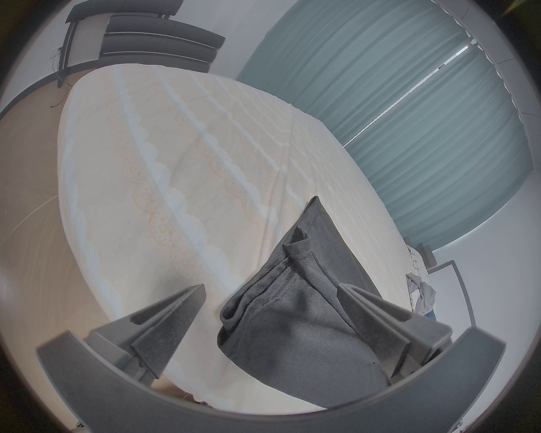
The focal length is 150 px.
- pixel <171, 176>-pixel <365, 239> closer to camera: Pixel <171, 176>.
- pixel <309, 293> z distance from camera: 4.9 in.
- pixel <276, 205> / pixel <171, 176> distance: 4.4 in.
- depth reading for pixel <287, 178>: 8.6 in.
- pixel <276, 205> camera distance: 6.6 in.
- pixel <368, 115> range from camera: 41.5 in.
